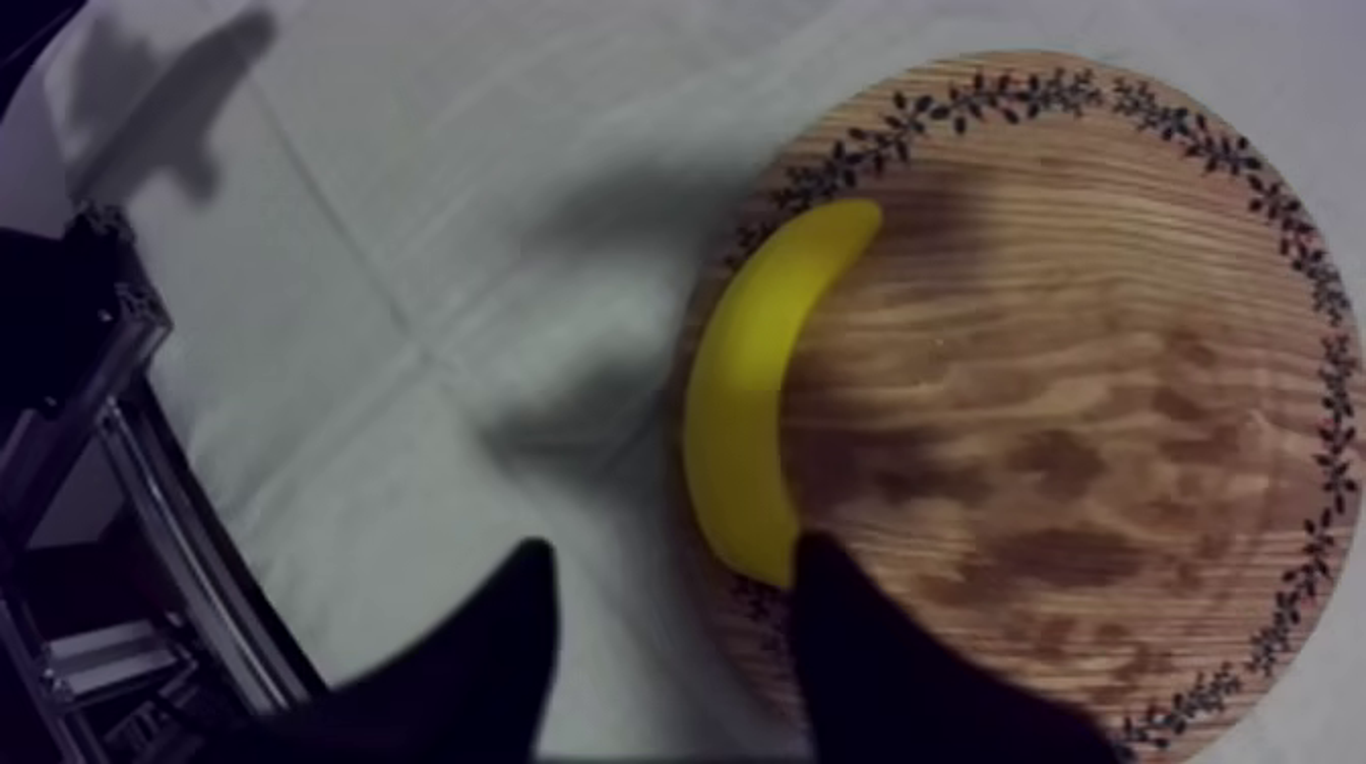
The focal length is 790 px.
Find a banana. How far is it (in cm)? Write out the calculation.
Location: (814, 248)
Edge pixels: (720, 559), (807, 212)
Apparent size = √((807 − 720)² + (559 − 212)²) = 358 px
Actual size ≈ 12.4 cm
Depth = focal length × actual size / apparent size = 790 × 12.4 / 358 = 27.4 cm
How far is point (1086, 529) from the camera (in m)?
0.281
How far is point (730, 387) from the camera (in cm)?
25.9
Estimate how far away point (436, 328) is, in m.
0.316
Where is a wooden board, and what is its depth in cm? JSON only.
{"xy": [1074, 389], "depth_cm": 28.4}
